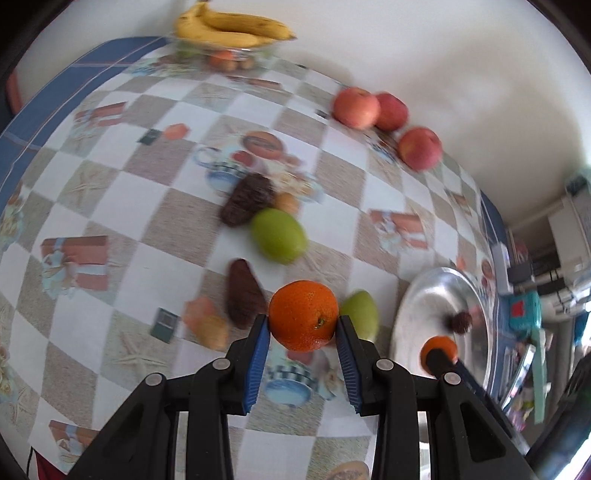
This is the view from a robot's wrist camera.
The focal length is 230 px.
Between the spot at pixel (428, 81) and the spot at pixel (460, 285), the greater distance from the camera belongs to the spot at pixel (428, 81).
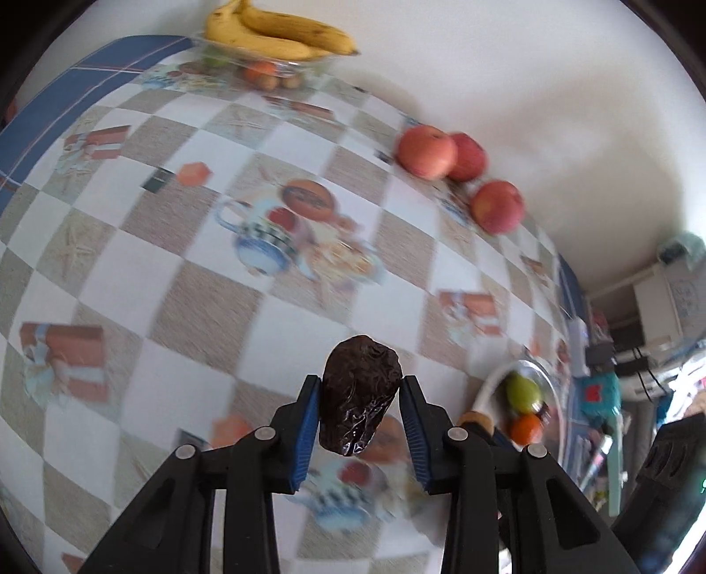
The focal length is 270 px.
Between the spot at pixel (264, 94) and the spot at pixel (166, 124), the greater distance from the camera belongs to the spot at pixel (264, 94).
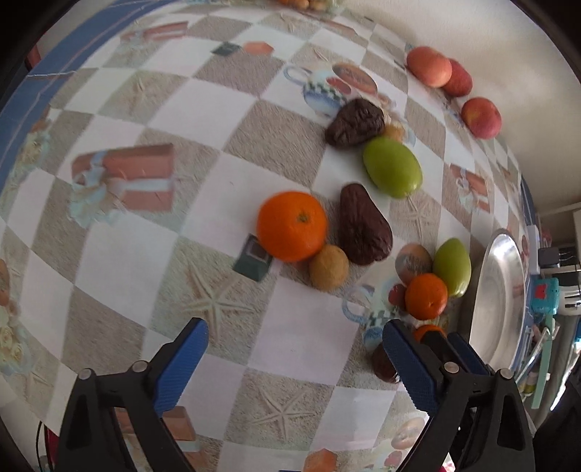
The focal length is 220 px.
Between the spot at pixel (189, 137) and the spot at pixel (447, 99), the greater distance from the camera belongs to the spot at pixel (447, 99).
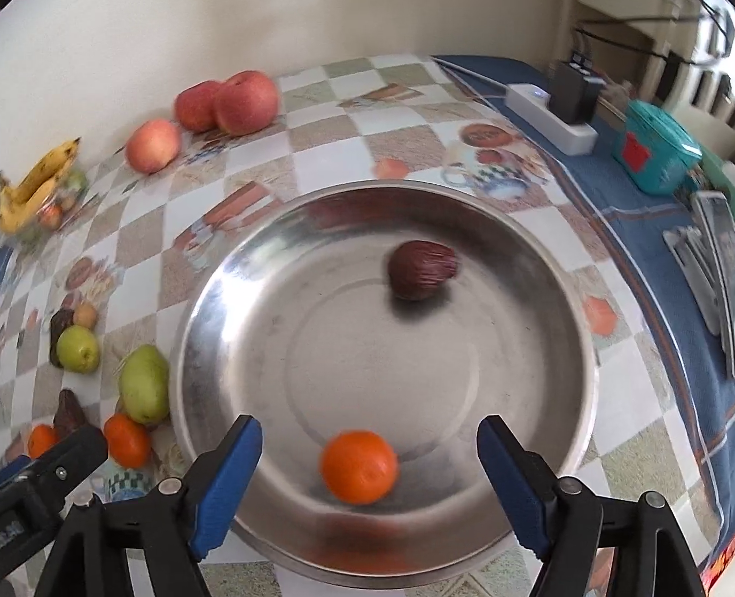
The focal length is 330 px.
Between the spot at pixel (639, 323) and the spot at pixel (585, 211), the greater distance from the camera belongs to the spot at pixel (585, 211).
